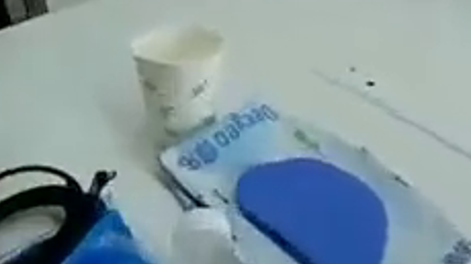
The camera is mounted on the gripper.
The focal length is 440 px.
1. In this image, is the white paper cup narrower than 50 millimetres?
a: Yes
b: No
b
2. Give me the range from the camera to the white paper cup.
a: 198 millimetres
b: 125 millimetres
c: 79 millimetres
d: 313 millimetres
d
